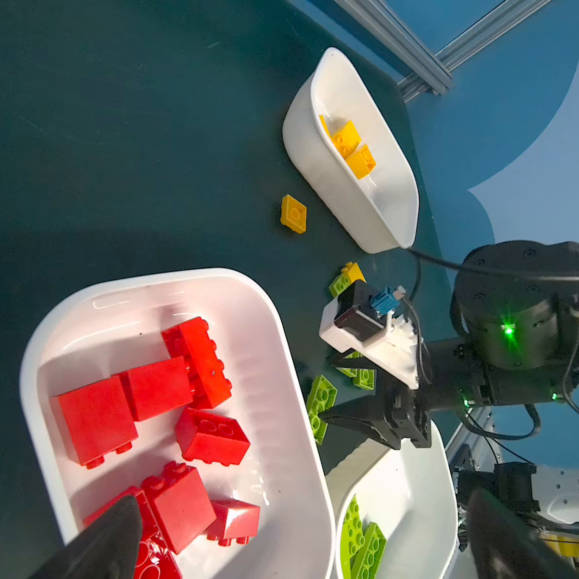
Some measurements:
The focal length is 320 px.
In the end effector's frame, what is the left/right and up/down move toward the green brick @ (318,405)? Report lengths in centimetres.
1.7 cm to the right; 15.4 cm down
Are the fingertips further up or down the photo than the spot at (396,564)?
up
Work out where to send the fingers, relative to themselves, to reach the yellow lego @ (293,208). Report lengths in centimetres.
1.0 cm to the left; 2.1 cm up; 32.0 cm forward
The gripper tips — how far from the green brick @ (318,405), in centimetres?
26.4 cm
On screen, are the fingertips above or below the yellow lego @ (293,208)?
below
